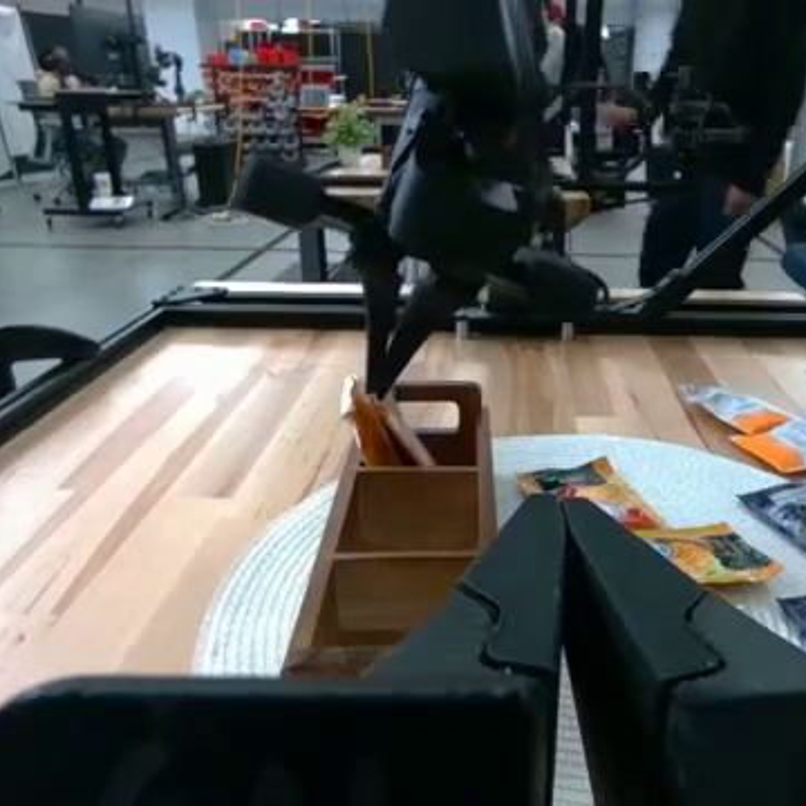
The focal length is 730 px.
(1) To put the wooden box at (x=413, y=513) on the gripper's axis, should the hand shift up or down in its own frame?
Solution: down
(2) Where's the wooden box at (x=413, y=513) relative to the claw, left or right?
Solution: left
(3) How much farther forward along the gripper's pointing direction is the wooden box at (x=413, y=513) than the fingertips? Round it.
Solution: 10 inches
